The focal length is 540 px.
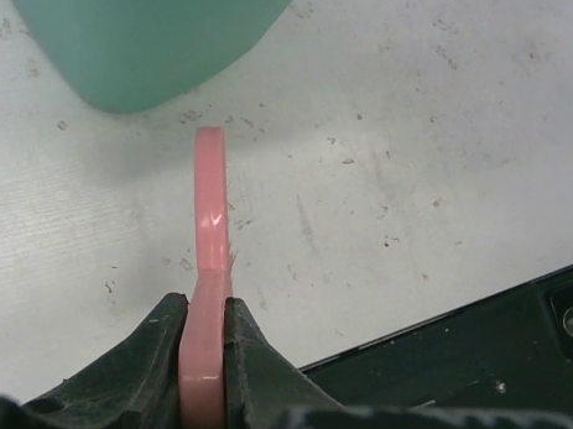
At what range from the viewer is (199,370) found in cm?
9.7

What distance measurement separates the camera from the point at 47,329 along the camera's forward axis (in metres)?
0.373

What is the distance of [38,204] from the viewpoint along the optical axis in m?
0.386

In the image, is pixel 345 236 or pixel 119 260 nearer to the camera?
pixel 119 260

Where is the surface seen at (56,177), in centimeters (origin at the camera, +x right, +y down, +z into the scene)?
(-17.6, -2.9, 39.4)

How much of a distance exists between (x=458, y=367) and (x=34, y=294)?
37.1cm

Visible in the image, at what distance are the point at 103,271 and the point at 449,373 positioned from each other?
0.319m

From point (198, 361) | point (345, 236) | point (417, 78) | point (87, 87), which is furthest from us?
point (417, 78)

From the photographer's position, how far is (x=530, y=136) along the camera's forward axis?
1.884ft

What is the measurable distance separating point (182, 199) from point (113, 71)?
12.8 centimetres

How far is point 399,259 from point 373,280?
0.108 feet

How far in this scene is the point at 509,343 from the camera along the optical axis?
522mm

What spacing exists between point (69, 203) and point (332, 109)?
24.3 cm

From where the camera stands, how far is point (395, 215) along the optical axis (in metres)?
0.500

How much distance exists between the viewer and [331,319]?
45.9cm

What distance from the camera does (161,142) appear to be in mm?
430

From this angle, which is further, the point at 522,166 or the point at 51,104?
the point at 522,166

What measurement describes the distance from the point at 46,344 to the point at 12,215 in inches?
3.88

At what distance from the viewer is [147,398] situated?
0.076m

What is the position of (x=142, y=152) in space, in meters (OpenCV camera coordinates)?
(-0.116, -0.049, 0.423)

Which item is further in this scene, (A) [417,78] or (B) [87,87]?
(A) [417,78]

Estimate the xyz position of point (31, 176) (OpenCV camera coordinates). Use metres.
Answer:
(-0.193, -0.029, 0.387)

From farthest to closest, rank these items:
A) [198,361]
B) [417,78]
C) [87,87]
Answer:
[417,78] > [87,87] > [198,361]
